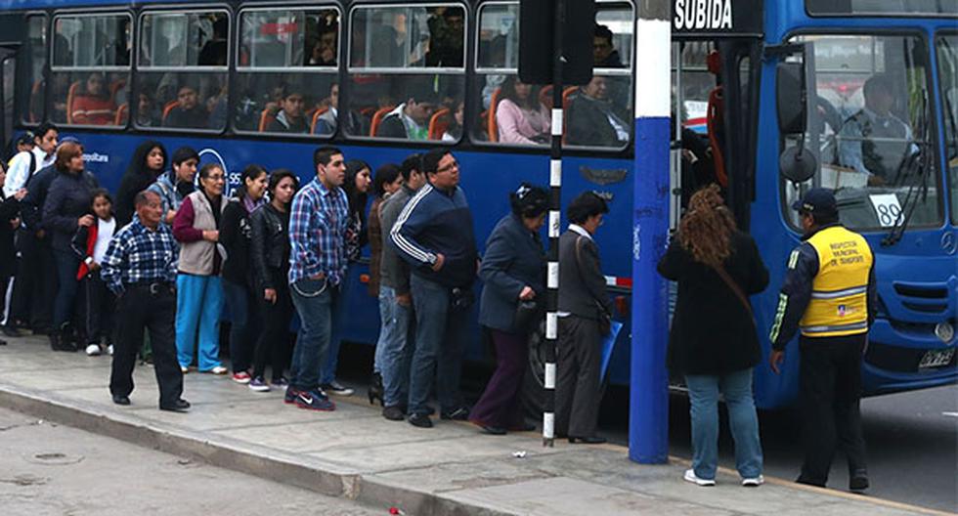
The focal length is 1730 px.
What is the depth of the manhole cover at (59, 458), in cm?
1070.3
